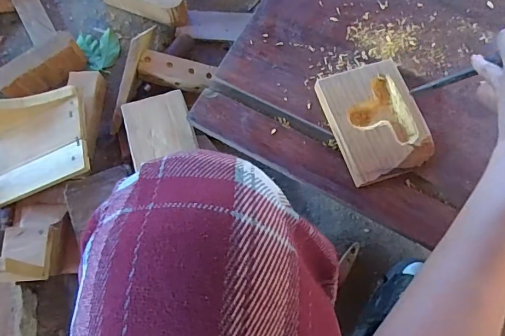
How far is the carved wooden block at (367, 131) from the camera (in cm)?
50.3
